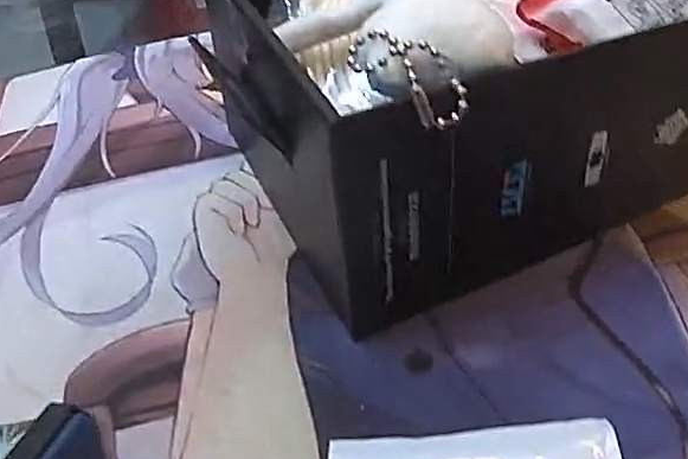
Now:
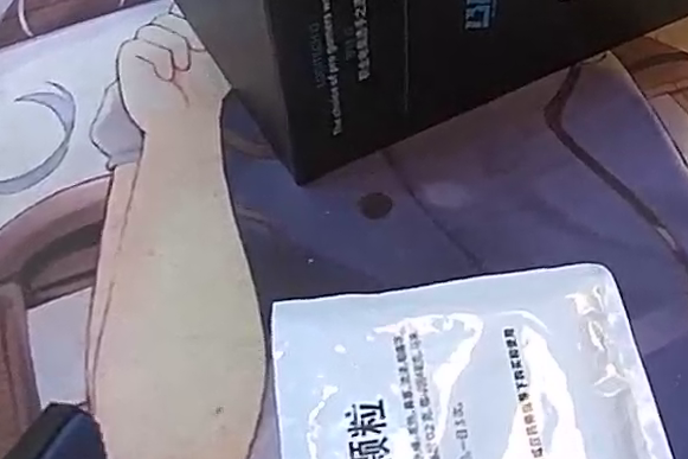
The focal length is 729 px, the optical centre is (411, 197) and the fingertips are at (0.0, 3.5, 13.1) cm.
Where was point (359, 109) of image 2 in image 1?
[408, 282]
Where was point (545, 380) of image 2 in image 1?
out of view
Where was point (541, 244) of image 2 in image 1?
[556, 400]
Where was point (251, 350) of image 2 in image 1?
out of view
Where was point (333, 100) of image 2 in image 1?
[387, 275]
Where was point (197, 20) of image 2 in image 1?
[266, 181]
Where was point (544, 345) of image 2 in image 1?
out of view
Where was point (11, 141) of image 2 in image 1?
[98, 278]
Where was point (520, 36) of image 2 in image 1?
[548, 215]
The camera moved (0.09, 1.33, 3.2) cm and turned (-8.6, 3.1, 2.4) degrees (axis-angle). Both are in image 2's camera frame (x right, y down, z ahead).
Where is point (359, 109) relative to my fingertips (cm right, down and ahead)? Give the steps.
Match in image 1: (408, 282)
Lens distortion: small
Corrected for the turn = (408, 282) rotated by (8.6, -3.1, -2.4) degrees = (370, 173)
Shift in y = 173 - 109 = 64 px
Pixels from centre = 173 - 197 = -24 px
Depth = (focal length × move down - pixels from centre × move ahead) / shift = (729 × 1.33 - (-24) × 3.2) / 64 = (969.57 - (-76.8)) / 64 = 1046.37 / 64 = 16.3 cm
Right of the camera = (x - centre x) × depth / focal length = (359 - 411) × 16.3 / 729 = -1.2 cm
Down from the camera = (y - centre y) × depth / focal length = (109 - 197) × 16.3 / 729 = -2.0 cm
Offset = (right, down, depth) - fingertips = (-1.2, -2.0, 16.3) - (0.0, 3.5, 13.1) = (-1.2, -5.5, 3.2) cm
Between the fingers? no
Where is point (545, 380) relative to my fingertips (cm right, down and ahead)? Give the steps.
Match in image 1: out of view, so can't triangulate
Estimated depth ≈ 13.5 cm
Right of the camera ≈ 2.6 cm
Down from the camera ≈ 3.5 cm
Offset = (right, down, depth) - fingertips = (2.6, 3.5, 13.5) - (0.0, 3.5, 13.1) = (2.6, 0.0, 0.4) cm
Between the fingers? maybe
